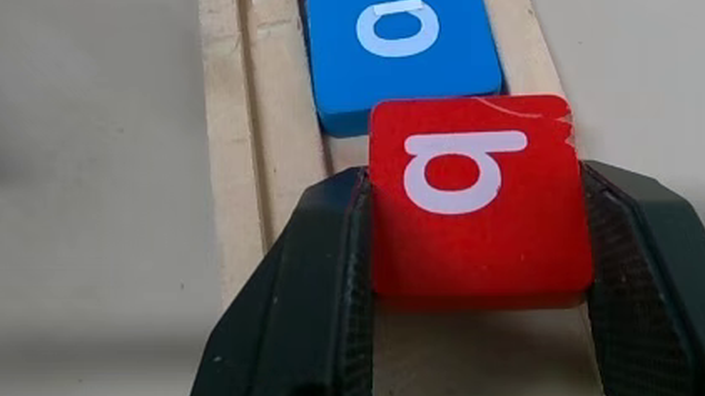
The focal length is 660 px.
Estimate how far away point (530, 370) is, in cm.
9.0
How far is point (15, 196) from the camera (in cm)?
10.9
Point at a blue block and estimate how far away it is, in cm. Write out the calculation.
Pixel: (423, 44)
Endpoints: (311, 59), (486, 15)
Size in the image = sqrt((486 - 311)^2 + (59 - 15)^2) = 180 px
Actual size ≈ 3.0 cm
Distance = focal length * actual size / size in the image = 660 * 3.0 / 180 = 11.0 cm
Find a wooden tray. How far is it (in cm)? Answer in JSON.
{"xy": [481, 395], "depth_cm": 8.9}
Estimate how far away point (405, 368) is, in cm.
9.0
